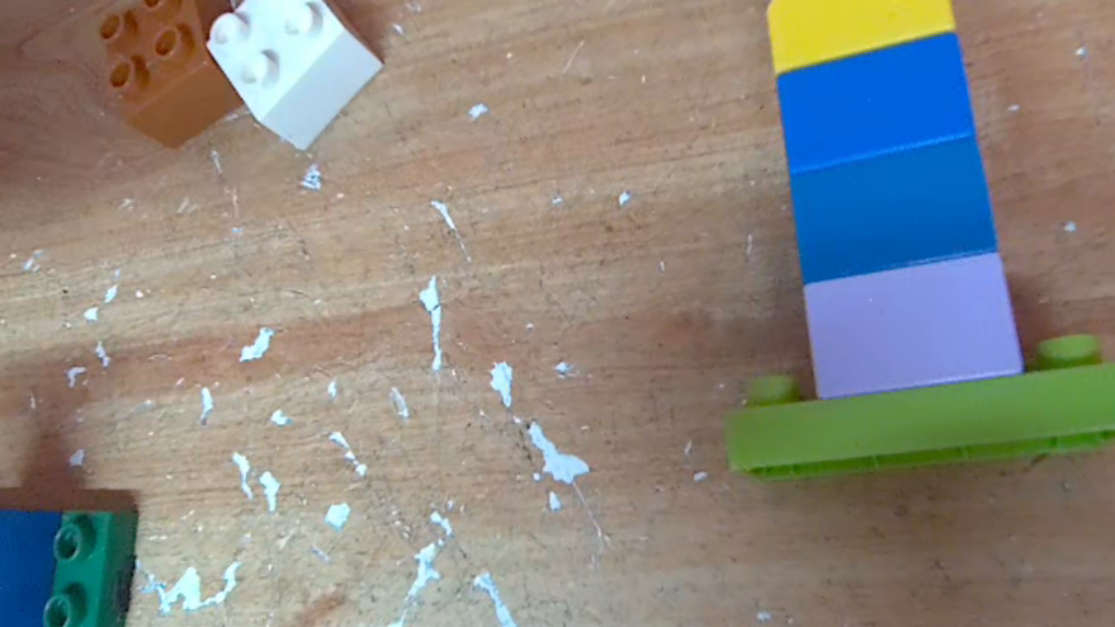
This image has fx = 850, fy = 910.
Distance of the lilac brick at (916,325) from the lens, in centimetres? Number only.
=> 14
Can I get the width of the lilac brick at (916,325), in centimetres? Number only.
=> 2
